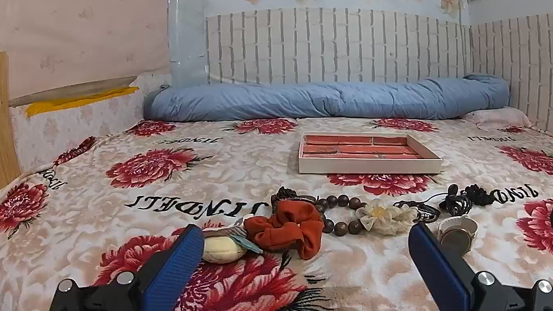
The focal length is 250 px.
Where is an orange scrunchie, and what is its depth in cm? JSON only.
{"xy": [296, 226], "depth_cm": 28.5}
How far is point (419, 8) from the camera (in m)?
1.316
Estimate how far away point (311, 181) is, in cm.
49.8
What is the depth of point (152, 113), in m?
1.103
